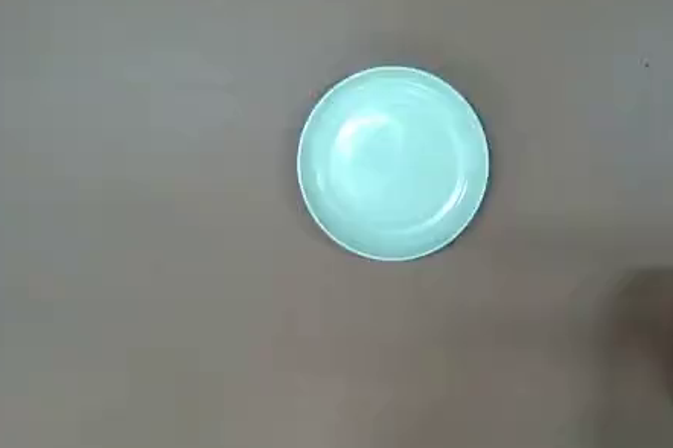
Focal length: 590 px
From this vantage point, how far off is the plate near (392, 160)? 63.0 cm
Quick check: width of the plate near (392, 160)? 19.9 cm
